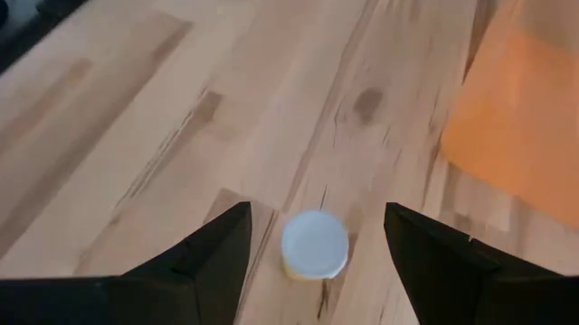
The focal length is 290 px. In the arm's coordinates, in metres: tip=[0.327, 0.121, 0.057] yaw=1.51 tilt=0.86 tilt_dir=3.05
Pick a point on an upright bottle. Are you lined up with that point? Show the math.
Upright bottle: pixel (314, 244)
Where the gripper would land if it went straight down: (320, 220)
Gap right in the picture ≈ -0.002 m
Gap up in the picture ≈ -0.009 m
Picture right, in the arm's axes = (cos(yaw), sin(yaw)) = (cos(1.51), sin(1.51)) = (0.061, 0.998)
Picture up, in the arm's axes = (-sin(yaw), cos(yaw)) = (-0.998, 0.061)
Move = gap right * picture right + gap up * picture up = -0.002 * (0.061, 0.998) + (-0.009) * (-0.998, 0.061) = (0.009, -0.003) m
Goal = tip + move = (0.327, 0.121) + (0.009, -0.003) = (0.336, 0.118) m
Distance to move = sqrt(0.009^2 + (-0.003)^2) = 0.009 m
Lined up (within 0.02 m)? 0.009 < 0.02, so yes
